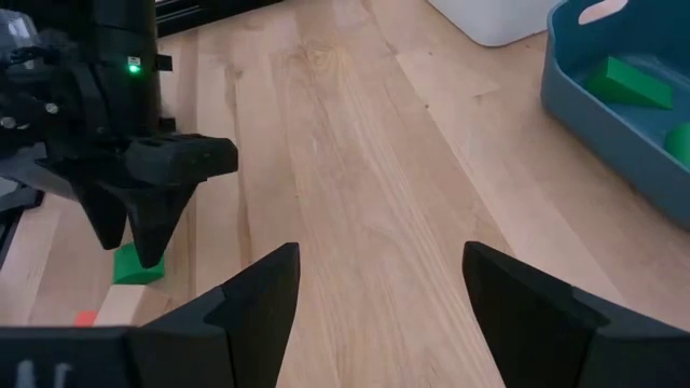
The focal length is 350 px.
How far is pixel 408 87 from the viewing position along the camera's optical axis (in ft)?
1.178

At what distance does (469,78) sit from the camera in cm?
35.1

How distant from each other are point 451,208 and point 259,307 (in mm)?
226

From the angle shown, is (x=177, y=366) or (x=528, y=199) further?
(x=528, y=199)

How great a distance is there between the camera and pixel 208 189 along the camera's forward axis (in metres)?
0.328

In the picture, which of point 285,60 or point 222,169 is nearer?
point 222,169

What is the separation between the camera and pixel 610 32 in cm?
29.8

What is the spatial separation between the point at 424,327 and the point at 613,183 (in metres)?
0.181

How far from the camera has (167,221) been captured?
243mm

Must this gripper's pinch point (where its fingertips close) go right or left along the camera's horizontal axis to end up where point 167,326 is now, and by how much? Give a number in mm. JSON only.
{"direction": "left", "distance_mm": 40}

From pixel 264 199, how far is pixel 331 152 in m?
0.075

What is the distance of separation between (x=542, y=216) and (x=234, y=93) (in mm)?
341

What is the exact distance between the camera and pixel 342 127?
0.343m

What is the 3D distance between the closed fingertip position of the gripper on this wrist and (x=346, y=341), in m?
0.145

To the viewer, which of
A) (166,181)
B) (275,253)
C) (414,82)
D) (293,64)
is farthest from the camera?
(293,64)

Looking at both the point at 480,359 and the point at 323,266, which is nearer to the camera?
the point at 480,359

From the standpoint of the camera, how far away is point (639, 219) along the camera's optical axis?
0.794ft

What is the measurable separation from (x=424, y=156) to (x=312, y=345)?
0.178 m

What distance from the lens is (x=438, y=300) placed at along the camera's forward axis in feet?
0.773

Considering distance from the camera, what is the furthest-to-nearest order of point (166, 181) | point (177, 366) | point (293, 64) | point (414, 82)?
point (293, 64), point (414, 82), point (166, 181), point (177, 366)

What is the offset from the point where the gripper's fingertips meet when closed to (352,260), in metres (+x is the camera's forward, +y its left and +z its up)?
(0.154, 0.007, -0.030)

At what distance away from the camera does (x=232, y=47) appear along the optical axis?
0.463m

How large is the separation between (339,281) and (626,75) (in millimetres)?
292

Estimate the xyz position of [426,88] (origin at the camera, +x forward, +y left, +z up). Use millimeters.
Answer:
(353, -81, 108)

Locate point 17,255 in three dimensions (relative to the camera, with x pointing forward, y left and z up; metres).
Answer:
(0.320, 0.304, -0.056)

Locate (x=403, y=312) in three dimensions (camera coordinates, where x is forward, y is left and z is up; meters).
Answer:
(0.235, -0.038, -0.079)

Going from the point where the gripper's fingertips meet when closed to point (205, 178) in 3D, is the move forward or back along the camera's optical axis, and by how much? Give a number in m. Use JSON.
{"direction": "forward", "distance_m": 0.090}
